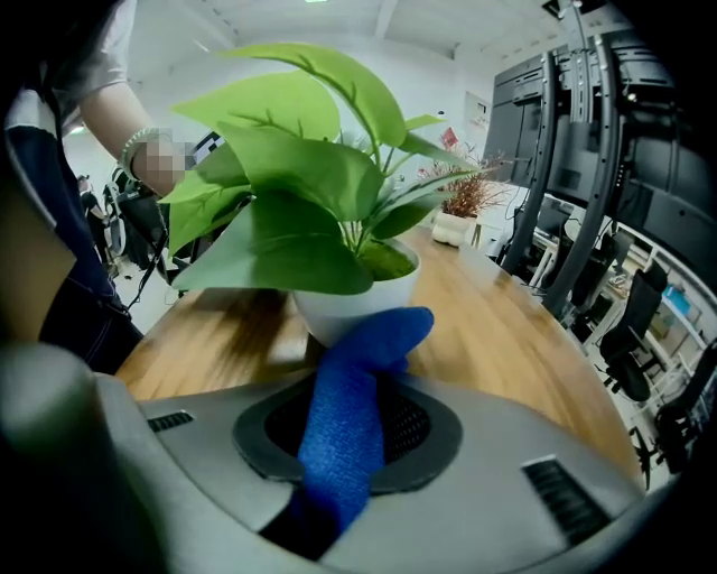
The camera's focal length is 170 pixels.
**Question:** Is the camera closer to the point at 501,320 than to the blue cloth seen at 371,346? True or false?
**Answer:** False.

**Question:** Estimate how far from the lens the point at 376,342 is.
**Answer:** 9.5 cm.

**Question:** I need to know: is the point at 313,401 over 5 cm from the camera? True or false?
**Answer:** True.

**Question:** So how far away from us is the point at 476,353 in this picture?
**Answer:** 15.0 cm.

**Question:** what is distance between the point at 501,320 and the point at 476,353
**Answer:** 9.3 cm.

